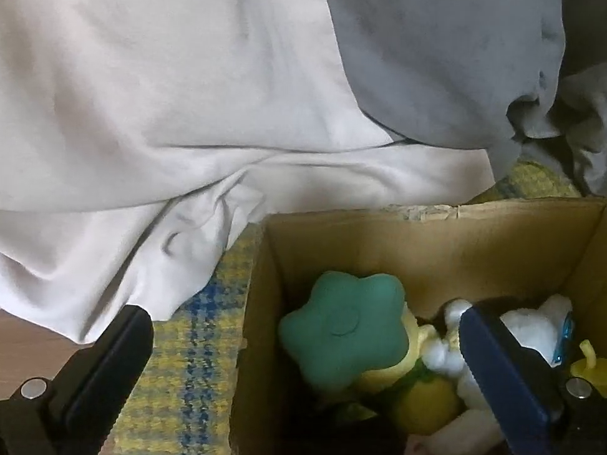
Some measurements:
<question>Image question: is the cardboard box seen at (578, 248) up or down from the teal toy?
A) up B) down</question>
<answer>A)</answer>
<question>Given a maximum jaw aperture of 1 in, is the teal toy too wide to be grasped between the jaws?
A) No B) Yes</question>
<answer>B)</answer>
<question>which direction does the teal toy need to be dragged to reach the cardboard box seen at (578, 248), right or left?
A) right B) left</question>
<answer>A)</answer>
